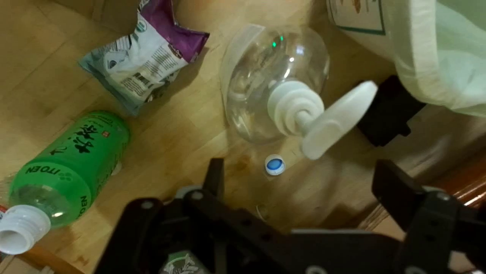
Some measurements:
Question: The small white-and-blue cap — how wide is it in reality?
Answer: Something like 3.2 centimetres.

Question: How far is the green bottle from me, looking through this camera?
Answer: About 25.1 centimetres from the camera.

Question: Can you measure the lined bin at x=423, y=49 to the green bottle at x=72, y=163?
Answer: Roughly 29.0 centimetres.

